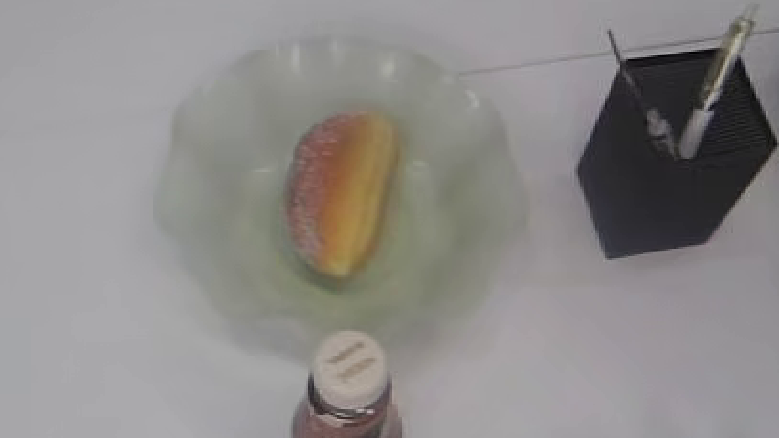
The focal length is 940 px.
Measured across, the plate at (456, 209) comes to 21 centimetres.
